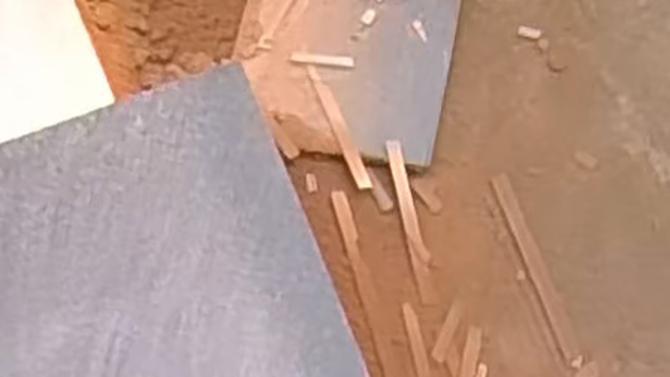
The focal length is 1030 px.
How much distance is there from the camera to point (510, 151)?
518 mm

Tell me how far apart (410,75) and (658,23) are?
0.137 meters

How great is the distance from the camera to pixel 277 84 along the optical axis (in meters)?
0.524

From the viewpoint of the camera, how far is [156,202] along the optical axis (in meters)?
0.447

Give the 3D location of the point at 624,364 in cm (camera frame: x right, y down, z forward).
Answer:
(13.5, 8.2, 48.1)

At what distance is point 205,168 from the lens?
452 mm

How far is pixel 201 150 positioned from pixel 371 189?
93 mm

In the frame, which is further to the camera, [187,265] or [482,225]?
[482,225]

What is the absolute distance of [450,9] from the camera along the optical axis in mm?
534

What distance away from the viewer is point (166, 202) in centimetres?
44.7

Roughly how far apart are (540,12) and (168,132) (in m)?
0.214

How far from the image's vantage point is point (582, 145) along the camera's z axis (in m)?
0.521

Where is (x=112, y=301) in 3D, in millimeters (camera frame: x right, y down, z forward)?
(-93, 47, 432)

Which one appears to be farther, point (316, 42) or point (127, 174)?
point (316, 42)

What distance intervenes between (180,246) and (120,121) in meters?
0.065

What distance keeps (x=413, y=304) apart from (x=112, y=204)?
0.486 ft

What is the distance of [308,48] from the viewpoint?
532mm

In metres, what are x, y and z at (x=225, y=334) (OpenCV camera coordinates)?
(-0.045, 0.060, 0.427)

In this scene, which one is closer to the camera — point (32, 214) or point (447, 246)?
point (32, 214)

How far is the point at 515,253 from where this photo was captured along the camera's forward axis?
50.2 centimetres

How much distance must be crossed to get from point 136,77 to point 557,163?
0.216m
